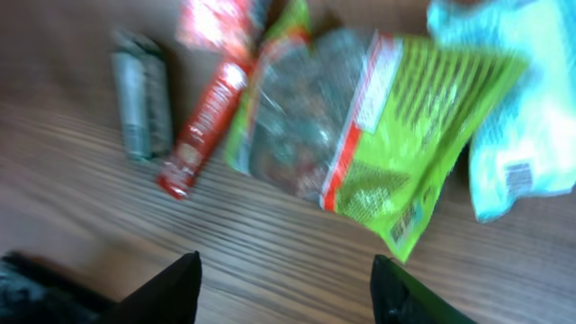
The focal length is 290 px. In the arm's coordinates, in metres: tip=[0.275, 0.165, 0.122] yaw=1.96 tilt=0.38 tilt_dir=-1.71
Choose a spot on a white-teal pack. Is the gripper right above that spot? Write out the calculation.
White-teal pack: at (523, 148)
Where the gripper would land: (334, 183)
Offset right in the image ~ 0.095 m
Offset up in the image ~ 0.027 m
Image right, in the arm's axes = (cos(yaw), sin(yaw)) = (cos(1.96), sin(1.96)) = (-0.379, 0.925)
Image up, in the arm's axes = (-sin(yaw), cos(yaw)) = (-0.925, -0.379)
Move = offset right * image right + offset up * image up = 0.095 * (-0.379, 0.925) + 0.027 * (-0.925, -0.379) = (-0.061, 0.078) m
Target = tip + move = (0.275, 0.165) + (-0.061, 0.078) = (0.214, 0.243) m
Length of the move = sqrt((-0.061)**2 + 0.078**2) = 0.099 m
Lined up (within 0.02 m)? 0.099 >= 0.02, so no
